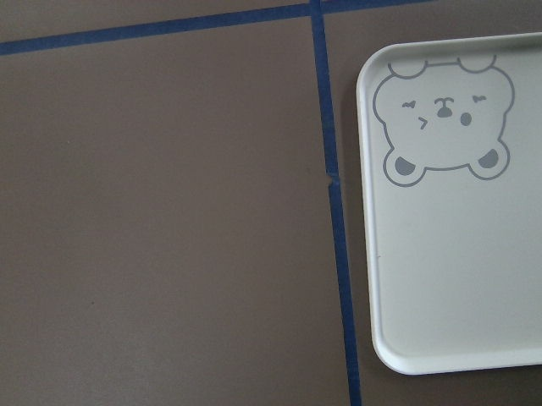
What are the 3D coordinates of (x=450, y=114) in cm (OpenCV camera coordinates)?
(14.4, -7.3, 31.6)

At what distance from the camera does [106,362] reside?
34.1 centimetres

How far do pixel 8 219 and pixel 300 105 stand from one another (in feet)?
0.863

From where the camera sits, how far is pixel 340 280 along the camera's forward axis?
33.1 centimetres

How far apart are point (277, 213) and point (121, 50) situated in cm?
18.3

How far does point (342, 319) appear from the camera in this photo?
33.4 cm

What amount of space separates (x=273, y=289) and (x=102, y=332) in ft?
0.498

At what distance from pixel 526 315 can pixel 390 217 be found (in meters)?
0.142

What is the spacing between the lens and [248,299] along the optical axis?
33.4cm

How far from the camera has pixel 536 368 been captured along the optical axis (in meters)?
0.333

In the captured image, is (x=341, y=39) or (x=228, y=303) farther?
(x=228, y=303)

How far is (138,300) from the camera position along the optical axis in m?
0.336

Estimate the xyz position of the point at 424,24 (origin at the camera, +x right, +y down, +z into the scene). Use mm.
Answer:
(122, -143, 312)

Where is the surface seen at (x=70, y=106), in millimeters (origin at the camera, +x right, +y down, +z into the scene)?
(-165, -81, 323)

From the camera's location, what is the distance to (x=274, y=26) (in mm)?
314

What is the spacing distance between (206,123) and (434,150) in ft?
0.611

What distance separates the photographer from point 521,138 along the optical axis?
0.316 m

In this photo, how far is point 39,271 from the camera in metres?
0.336

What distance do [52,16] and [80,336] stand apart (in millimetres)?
268

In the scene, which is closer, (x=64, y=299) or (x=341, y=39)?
(x=341, y=39)
